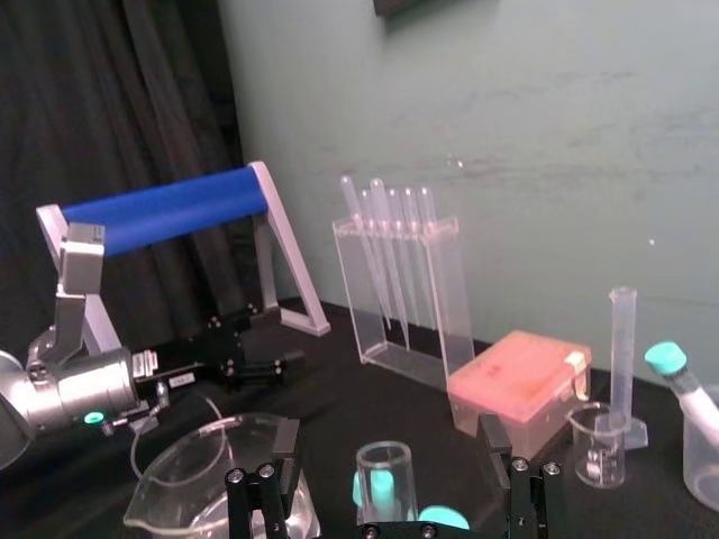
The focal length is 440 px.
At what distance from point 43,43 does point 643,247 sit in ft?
4.130

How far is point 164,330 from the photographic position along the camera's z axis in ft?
3.526

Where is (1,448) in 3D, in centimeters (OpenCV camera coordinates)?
(-29.1, 13.8, 35.3)

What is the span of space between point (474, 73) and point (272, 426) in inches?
26.64

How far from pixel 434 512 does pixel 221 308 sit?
0.855m

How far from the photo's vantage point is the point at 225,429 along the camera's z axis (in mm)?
293

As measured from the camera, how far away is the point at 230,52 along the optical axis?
50.18 inches

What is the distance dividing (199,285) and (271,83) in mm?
575

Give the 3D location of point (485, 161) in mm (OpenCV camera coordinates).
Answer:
(216, -205, 782)

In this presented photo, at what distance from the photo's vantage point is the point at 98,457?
49.2cm

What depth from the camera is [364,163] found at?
3.356 ft

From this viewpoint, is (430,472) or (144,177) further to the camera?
(144,177)

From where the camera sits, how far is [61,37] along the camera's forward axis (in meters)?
0.975

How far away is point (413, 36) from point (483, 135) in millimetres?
228

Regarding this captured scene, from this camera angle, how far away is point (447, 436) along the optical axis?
416 mm

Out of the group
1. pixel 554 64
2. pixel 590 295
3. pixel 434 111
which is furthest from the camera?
pixel 434 111

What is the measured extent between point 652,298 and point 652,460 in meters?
0.387

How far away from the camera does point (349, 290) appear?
552 mm

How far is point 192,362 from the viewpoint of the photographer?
398 mm

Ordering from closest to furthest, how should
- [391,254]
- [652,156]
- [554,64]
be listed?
1. [391,254]
2. [652,156]
3. [554,64]

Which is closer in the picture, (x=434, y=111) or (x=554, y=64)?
(x=554, y=64)

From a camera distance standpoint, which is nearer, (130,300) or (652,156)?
(652,156)

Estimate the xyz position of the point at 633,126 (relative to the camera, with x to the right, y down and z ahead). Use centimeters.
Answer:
(36.5, -20.4, 59.4)
